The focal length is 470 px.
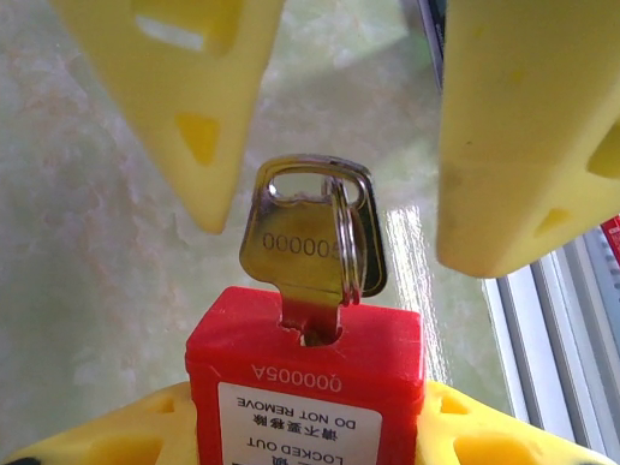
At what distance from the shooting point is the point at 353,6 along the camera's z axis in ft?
1.36

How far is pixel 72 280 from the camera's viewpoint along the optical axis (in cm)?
31.0

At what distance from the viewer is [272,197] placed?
0.251ft

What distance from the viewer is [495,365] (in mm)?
327

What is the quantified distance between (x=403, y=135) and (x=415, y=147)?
0.045 feet

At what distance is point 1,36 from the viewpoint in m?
0.36

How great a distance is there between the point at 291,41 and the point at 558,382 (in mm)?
330

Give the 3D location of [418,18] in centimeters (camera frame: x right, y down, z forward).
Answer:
(9.6, -19.0, 41.9)

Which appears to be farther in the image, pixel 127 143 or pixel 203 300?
pixel 127 143

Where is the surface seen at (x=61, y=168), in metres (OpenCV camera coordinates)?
(-0.178, -0.046, 0.334)

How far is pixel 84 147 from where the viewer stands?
341mm

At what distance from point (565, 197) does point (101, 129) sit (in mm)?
345

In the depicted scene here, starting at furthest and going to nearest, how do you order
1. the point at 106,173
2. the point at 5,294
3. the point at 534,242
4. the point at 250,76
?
1. the point at 106,173
2. the point at 5,294
3. the point at 534,242
4. the point at 250,76

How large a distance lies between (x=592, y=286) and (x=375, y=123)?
0.678 feet

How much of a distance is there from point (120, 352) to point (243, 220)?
12.0cm

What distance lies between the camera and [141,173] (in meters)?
0.34

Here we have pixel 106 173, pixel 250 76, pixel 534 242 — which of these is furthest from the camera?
pixel 106 173

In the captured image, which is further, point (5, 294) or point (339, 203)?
point (5, 294)

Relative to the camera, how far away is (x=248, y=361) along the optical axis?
7.3 cm

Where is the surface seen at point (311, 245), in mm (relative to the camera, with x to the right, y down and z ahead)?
(0, 2, 76)

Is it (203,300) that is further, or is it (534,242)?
(203,300)

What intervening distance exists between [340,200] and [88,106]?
33.8cm

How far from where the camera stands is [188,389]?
84 mm
